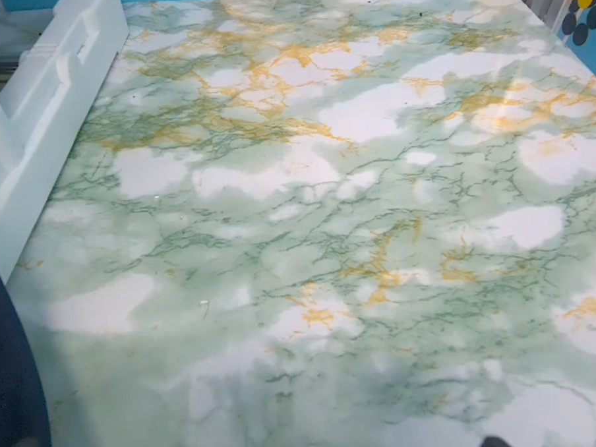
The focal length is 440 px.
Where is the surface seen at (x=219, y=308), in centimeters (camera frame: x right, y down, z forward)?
(-3.7, 3.6, 20.1)

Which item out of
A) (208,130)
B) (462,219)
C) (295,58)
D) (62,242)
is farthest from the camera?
(295,58)

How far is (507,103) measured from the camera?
0.311 meters

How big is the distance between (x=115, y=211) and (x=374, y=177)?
14.7 cm

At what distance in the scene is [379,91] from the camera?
313 millimetres

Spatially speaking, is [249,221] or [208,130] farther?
[208,130]

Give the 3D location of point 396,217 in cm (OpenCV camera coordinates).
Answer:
(5.1, -0.4, 24.2)

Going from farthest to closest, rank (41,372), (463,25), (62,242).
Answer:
(463,25), (62,242), (41,372)

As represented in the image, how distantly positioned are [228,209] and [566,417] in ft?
0.549

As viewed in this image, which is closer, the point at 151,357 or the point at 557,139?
the point at 151,357

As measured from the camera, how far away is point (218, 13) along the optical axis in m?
0.384

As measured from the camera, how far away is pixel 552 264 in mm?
229

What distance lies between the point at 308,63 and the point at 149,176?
0.152 metres

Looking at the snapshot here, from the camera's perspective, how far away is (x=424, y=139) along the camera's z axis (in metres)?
0.283

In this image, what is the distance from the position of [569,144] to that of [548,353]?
141 millimetres

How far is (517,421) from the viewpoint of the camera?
181 mm

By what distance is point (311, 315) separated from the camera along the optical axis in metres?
0.202

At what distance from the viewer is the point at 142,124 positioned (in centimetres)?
27.8

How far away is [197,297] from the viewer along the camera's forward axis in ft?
0.666

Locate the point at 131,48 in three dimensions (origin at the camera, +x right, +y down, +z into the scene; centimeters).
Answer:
(-13.6, -13.3, 34.1)

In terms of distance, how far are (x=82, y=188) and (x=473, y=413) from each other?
0.217m

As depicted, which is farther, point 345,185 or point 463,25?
point 463,25

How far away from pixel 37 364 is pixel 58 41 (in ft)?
0.630
